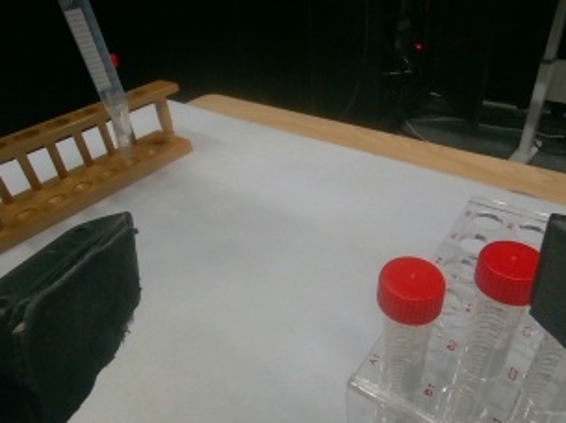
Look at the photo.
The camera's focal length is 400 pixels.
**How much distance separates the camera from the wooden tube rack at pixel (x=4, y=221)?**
379 millimetres

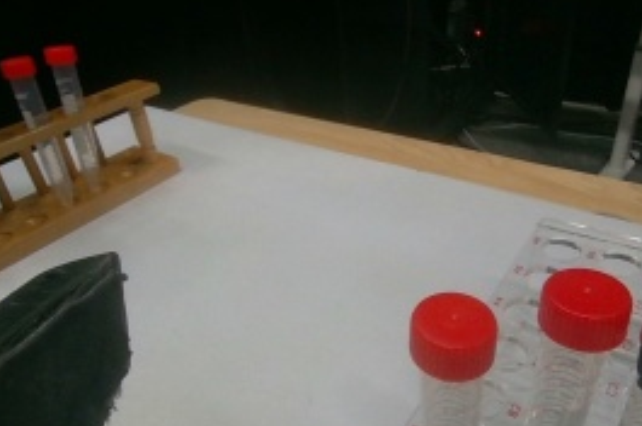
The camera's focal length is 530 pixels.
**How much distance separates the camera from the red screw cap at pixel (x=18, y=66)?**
372 millimetres

